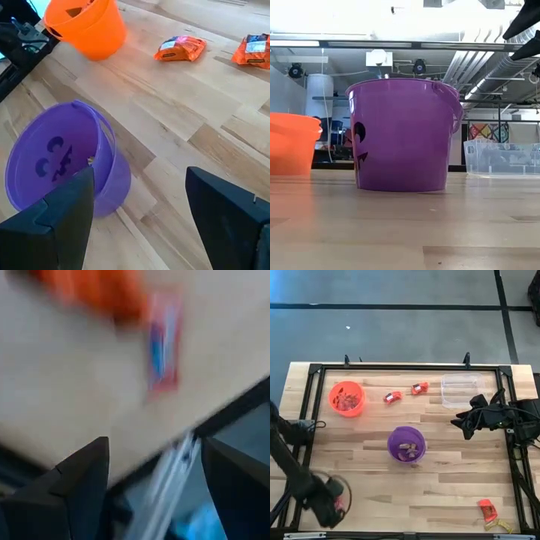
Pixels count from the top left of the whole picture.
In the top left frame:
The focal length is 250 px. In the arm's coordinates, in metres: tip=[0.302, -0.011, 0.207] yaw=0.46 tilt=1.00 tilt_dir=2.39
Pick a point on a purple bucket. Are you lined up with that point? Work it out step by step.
Purple bucket: at (61, 165)
Going straight down, the gripper lands at: (224, 242)
Error right in the image ≈ -0.217 m
Error up in the image ≈ 0.121 m
Image right, in the arm's axes = (cos(yaw), sin(yaw)) = (cos(0.46), sin(0.46)) = (0.896, 0.444)
Image up, in the arm's axes = (-sin(yaw), cos(yaw)) = (-0.444, 0.896)
Move = error right × image right + error up × image up = -0.217 × (0.896, 0.444) + 0.121 × (-0.444, 0.896) = (-0.248, 0.012) m
New position = tip + move = (0.302, -0.011) + (-0.248, 0.012) = (0.054, 0.001) m
Distance to move = √((-0.248)² + 0.012²) = 0.248 m
Lined up (within 0.02 m)? 0.248 ≥ 0.02, so no
